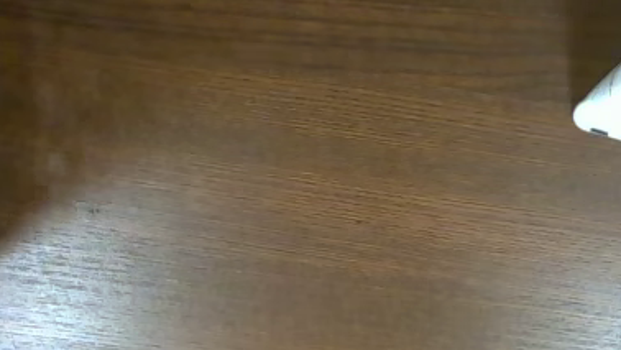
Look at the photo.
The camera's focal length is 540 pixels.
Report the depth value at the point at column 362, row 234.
The camera is 280mm from the point at column 362, row 234.

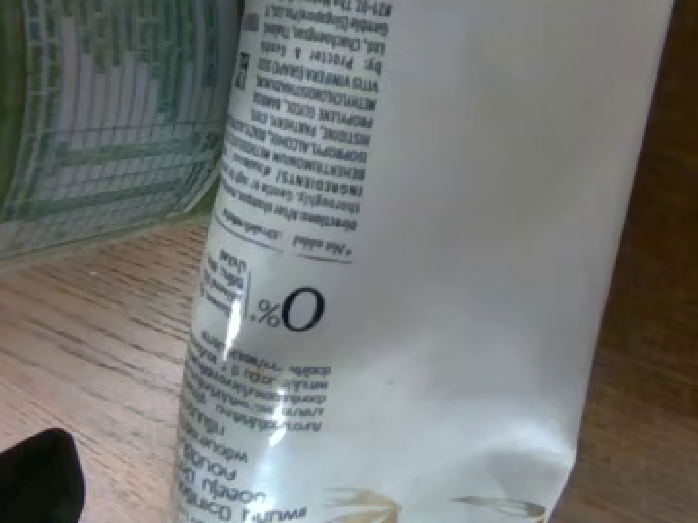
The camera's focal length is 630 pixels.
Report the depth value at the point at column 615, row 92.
The camera is 72mm from the point at column 615, row 92.

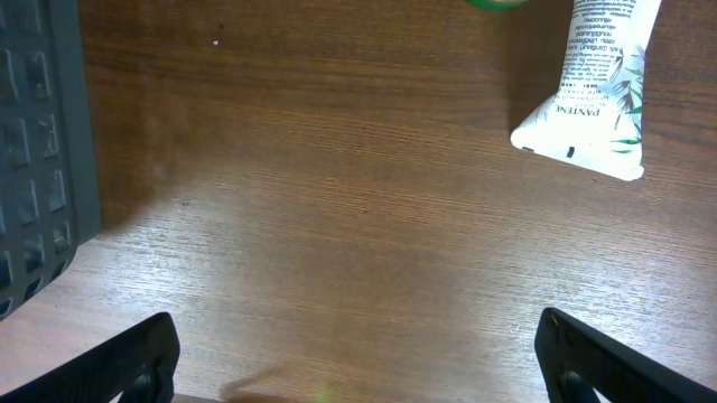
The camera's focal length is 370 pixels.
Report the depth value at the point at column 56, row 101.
The camera is 232mm from the point at column 56, row 101.

